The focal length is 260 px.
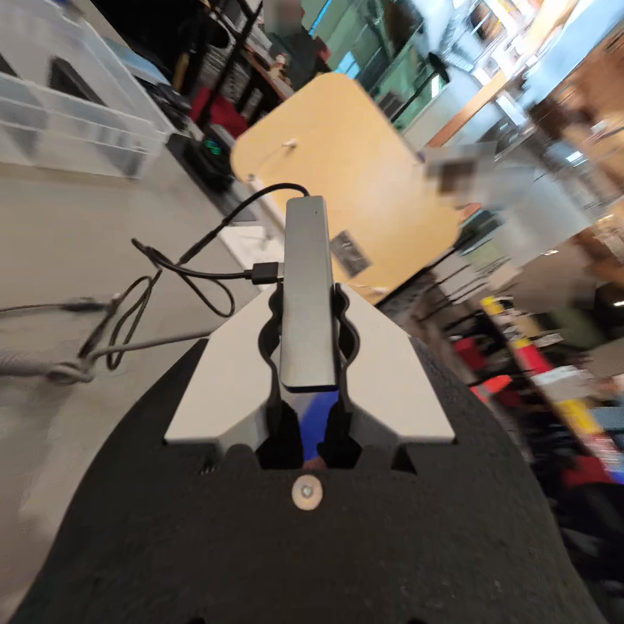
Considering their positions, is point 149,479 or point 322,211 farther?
point 322,211

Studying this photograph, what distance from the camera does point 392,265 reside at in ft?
1.34

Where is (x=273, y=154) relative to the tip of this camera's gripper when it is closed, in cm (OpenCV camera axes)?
(-6.0, -23.4, 26.3)

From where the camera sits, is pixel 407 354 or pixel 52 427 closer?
pixel 407 354

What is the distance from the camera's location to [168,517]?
0.05 metres

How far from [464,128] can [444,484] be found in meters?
6.54

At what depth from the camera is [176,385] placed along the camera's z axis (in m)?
0.08

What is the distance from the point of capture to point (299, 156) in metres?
0.41

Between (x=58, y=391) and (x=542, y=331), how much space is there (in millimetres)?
4759

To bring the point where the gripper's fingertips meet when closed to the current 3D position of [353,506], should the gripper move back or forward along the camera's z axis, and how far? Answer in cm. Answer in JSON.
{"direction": "back", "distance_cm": 10.5}

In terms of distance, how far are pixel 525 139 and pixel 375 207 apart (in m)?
6.06

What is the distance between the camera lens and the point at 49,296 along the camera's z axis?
9.87 inches

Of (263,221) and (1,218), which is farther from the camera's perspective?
(263,221)

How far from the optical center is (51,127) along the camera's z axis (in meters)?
0.29

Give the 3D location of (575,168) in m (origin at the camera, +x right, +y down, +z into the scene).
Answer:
(3.949, -2.151, 3.925)

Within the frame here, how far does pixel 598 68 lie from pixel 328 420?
5608mm

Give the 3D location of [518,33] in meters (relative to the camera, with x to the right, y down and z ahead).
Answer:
(2.586, -3.476, 3.273)

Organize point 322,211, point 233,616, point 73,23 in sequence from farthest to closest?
1. point 73,23
2. point 322,211
3. point 233,616

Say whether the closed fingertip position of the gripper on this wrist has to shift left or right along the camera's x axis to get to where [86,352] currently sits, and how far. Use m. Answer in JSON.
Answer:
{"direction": "left", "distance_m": 0.211}

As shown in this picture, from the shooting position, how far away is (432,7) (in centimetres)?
367.1

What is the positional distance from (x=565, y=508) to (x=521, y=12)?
214.31 inches

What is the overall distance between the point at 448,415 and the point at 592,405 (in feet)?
17.17

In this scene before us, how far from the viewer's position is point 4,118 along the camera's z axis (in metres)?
0.26

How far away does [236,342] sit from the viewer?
92mm

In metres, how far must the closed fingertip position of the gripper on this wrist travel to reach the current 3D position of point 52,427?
0.23

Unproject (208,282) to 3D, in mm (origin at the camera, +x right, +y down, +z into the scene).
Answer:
(-159, -46, 404)

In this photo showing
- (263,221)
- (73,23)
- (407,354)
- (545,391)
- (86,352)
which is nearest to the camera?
(407,354)
